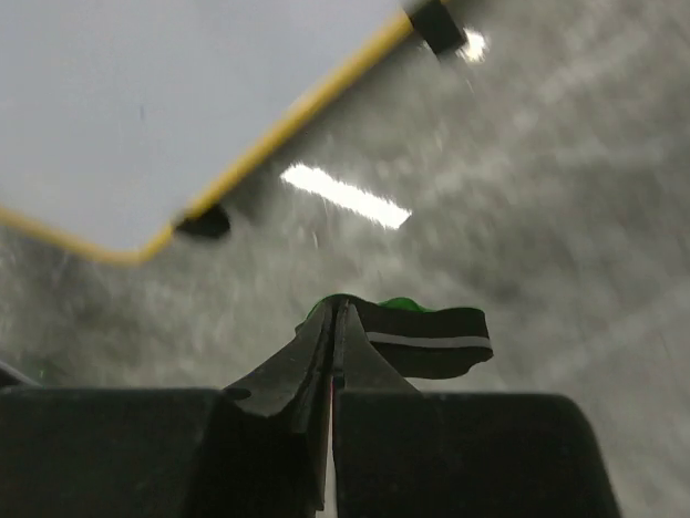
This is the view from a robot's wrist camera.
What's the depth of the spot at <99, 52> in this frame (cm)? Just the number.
16.8
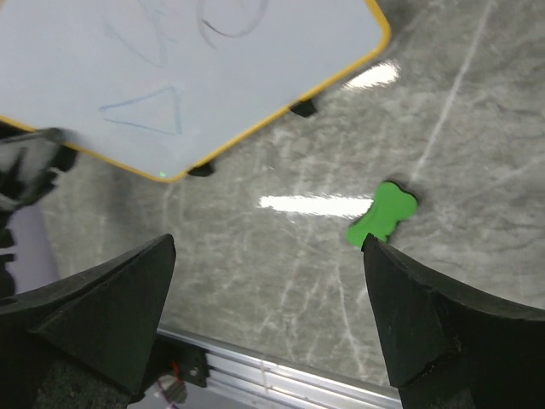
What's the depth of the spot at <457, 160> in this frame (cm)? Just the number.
28.1
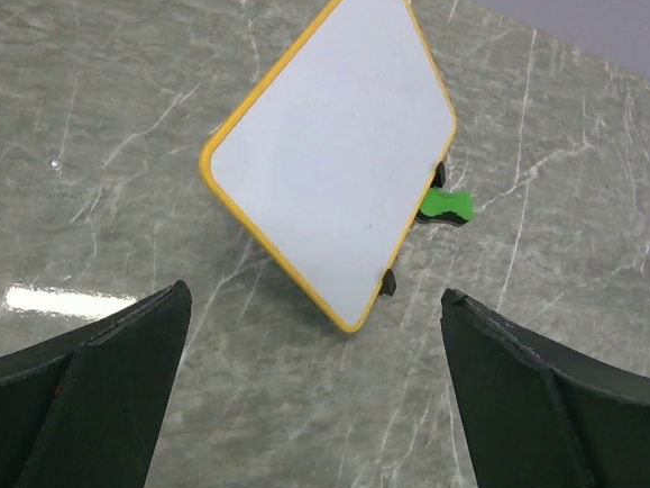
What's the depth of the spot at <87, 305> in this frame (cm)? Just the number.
35.2
